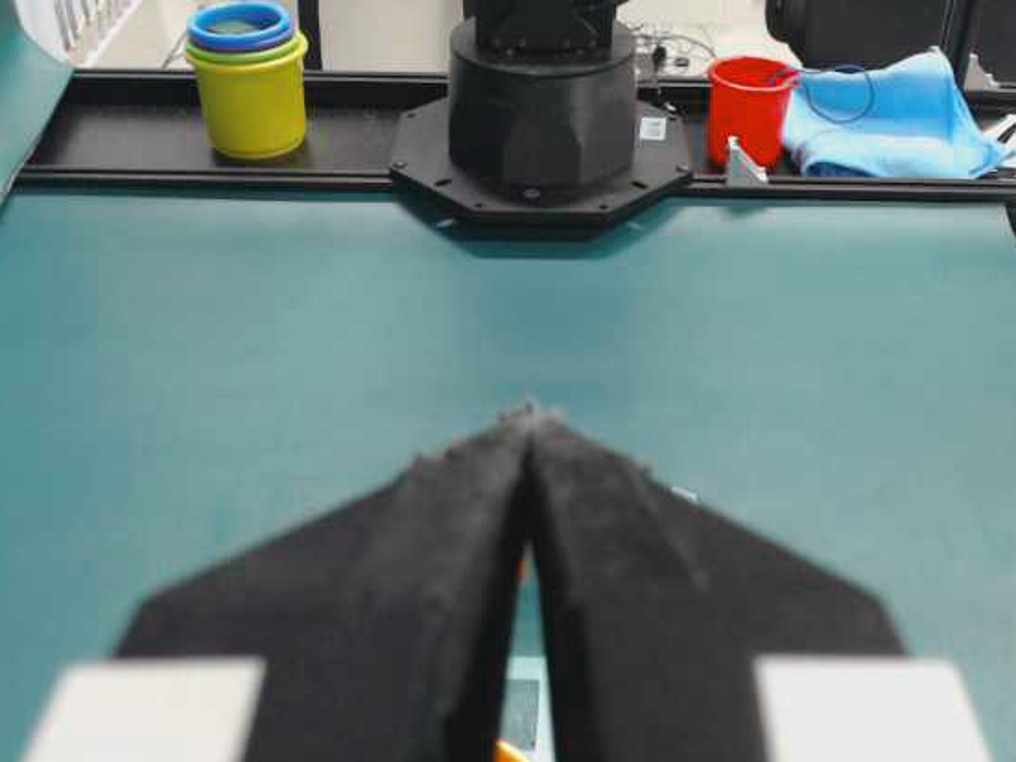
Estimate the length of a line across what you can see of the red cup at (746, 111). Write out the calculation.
True size ≈ 4.7 cm
Opposite edges: (709, 110), (784, 113)
Size in pixels = sqrt((784 - 709)^2 + (113 - 110)^2) = 75 px
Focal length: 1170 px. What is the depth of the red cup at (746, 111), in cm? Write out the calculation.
Depth = focal length * true size / size in pixels = 1170 * 4.7 / 75 = 73.3 cm
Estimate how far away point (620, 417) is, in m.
0.540
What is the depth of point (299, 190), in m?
0.731
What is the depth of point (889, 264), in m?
0.664
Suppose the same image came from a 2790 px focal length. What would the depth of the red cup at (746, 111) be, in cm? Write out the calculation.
Depth = focal length * true size / size in pixels = 2790 * 4.7 / 75 = 174.8 cm
